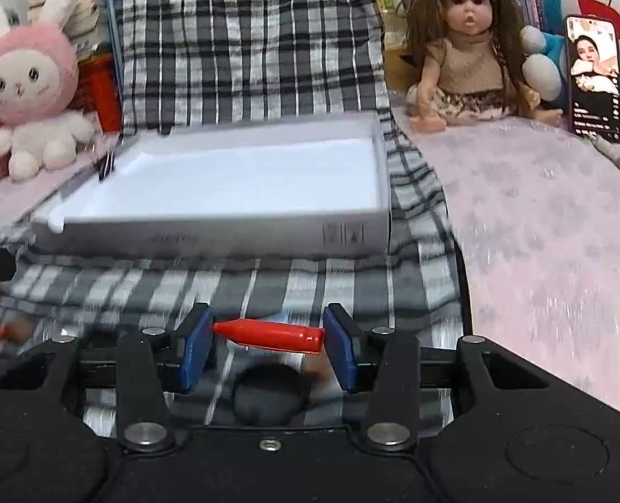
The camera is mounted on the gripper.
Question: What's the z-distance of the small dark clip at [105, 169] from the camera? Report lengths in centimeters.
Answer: 40.3 cm

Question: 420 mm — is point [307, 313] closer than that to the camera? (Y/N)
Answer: Y

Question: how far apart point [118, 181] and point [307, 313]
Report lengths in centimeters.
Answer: 29.8 cm

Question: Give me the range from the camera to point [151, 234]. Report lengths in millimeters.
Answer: 283 mm

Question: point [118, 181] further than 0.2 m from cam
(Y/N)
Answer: Y

